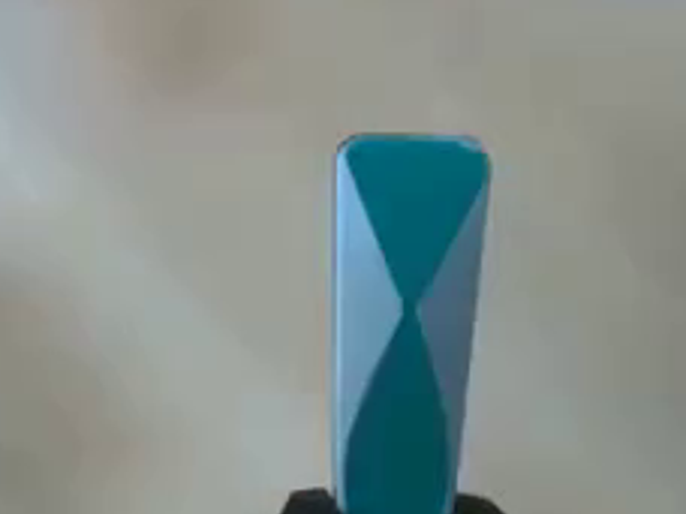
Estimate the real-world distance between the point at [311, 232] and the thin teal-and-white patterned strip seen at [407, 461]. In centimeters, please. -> approx. 9.0 centimeters
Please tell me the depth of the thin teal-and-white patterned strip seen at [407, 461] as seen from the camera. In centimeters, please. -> approx. 8.8 centimeters
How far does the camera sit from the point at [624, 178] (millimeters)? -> approx. 137 millimeters
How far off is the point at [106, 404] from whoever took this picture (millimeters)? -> approx. 225 millimeters
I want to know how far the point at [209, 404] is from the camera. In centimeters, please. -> approx. 20.2 centimeters
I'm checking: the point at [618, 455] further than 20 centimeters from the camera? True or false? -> false
